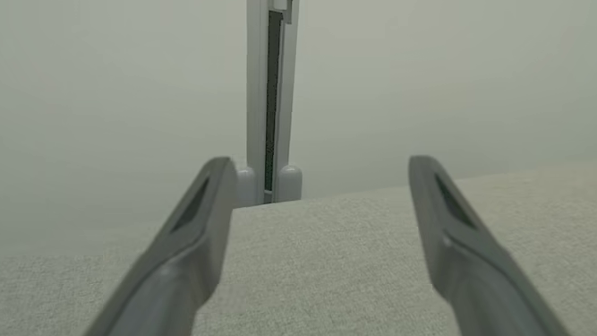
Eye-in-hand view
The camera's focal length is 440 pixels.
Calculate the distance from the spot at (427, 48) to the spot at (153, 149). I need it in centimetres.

Approximately 46.1 cm

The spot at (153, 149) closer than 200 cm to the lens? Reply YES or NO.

YES

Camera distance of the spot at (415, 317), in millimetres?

Approximately 274 mm

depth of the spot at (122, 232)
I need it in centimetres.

Approximately 36.5 cm

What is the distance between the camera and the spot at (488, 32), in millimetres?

Approximately 715 mm

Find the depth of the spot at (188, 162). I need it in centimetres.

Approximately 68.9 cm

